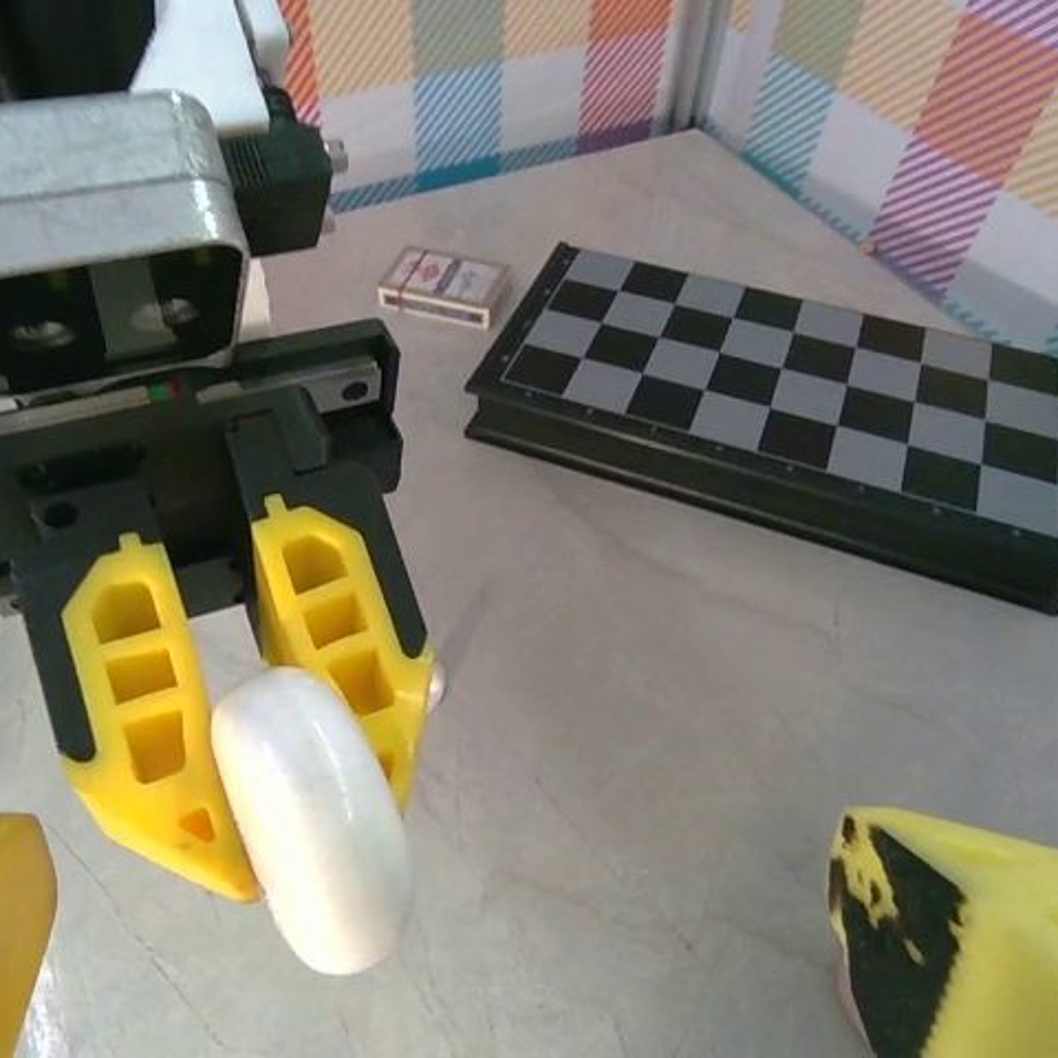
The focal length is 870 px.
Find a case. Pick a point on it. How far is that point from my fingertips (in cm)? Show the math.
Where the fingertips would meet: pixel (440, 858), depth ≈ 9.3 cm
Case: pixel (311, 821), depth ≈ 12.0 cm
Forward = object depth - fingertip depth = 12.0 - 9.3 = 2.7 cm
Right of the fingertips ≈ -1.7 cm
Down from the fingertips ≈ 0.5 cm
Distance = √(forward² + right² + down²) = √(2.7² + (-1.7)² + 0.5²) = 3.2 cm
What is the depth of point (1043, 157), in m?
0.578
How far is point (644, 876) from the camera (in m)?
0.390
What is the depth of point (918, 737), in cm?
42.9
